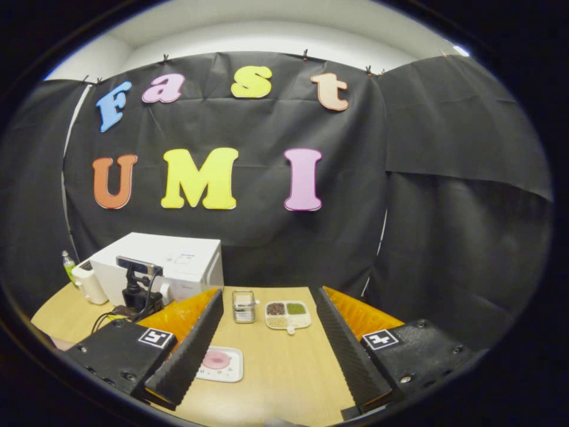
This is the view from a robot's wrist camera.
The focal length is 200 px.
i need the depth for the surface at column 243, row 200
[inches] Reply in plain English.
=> It's about 32.4 inches away.
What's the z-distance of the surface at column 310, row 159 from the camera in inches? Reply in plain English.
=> Depth: 32.2 inches.
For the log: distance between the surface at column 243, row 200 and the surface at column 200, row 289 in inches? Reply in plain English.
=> Roughly 19.8 inches in a straight line.
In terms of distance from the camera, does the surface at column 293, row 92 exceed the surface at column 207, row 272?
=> Yes
